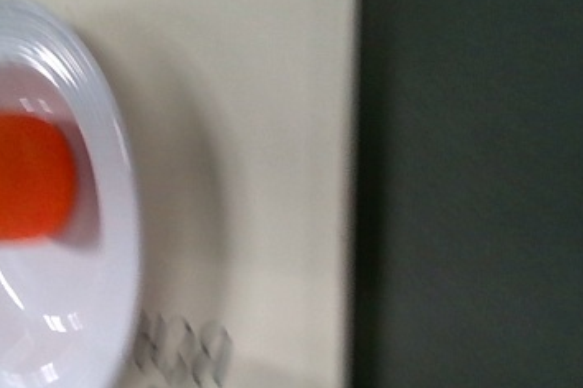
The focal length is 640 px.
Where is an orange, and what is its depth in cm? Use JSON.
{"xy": [0, 175], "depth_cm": 28.3}
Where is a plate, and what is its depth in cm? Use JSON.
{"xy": [27, 321], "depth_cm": 36.8}
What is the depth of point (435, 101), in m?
0.205
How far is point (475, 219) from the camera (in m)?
0.199
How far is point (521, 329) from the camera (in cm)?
19.3
